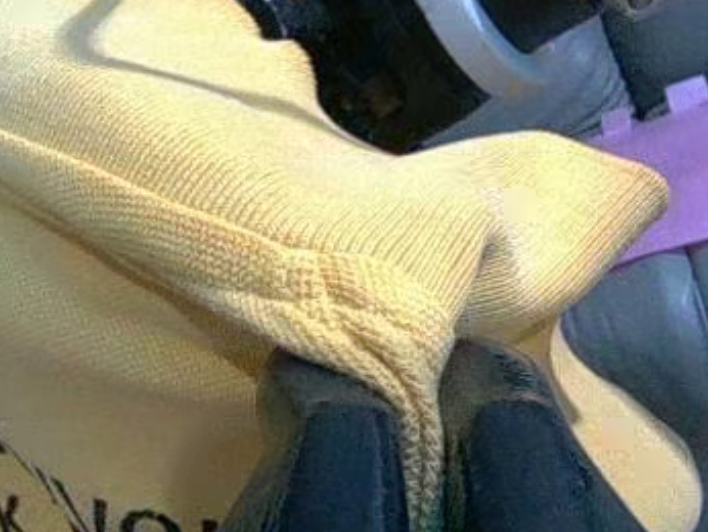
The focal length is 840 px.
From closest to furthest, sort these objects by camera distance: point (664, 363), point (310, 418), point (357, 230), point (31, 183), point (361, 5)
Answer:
point (310, 418)
point (357, 230)
point (31, 183)
point (361, 5)
point (664, 363)

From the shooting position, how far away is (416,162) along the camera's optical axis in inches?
4.84

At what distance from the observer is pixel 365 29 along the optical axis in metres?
0.22

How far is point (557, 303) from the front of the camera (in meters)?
0.12

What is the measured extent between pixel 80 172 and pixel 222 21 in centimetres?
7.6

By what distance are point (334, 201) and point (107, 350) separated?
1.67 inches

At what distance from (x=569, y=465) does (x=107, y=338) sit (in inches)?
2.88

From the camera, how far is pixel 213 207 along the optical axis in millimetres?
102

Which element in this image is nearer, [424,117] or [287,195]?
[287,195]

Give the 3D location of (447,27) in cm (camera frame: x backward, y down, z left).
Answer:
(-21.0, -5.9, -2.3)

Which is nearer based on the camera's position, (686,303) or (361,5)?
(361,5)

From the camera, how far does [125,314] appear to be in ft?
0.38

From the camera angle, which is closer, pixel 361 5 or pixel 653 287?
pixel 361 5

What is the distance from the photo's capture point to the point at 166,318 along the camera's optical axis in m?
0.11

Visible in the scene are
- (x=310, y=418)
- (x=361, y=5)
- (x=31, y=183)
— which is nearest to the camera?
(x=310, y=418)

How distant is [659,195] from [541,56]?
0.333 ft

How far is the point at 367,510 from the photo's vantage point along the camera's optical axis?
6.4 centimetres

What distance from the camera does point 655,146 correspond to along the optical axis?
2.959ft

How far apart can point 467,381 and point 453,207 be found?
2.7 centimetres

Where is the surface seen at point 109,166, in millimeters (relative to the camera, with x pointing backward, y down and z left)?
(-114, -13, 33)

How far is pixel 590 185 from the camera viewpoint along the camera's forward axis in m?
0.13

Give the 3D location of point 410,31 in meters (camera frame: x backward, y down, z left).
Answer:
(-0.214, -0.059, -0.014)

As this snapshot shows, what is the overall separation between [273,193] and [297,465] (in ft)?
0.14
